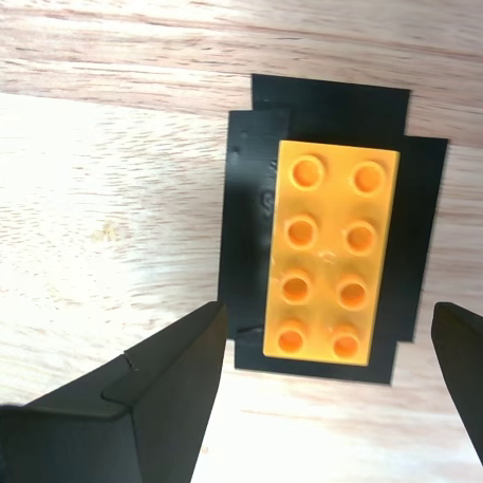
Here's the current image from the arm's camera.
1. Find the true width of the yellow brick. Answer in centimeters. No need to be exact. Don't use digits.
Three centimetres
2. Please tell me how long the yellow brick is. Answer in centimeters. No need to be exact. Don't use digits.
Seven centimetres
